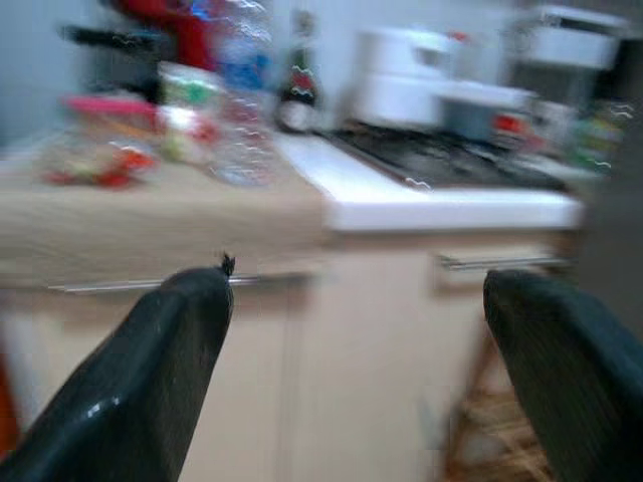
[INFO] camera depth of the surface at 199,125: 19 inches
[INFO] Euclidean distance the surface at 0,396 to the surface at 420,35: 33 inches
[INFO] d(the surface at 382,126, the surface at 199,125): 17 inches
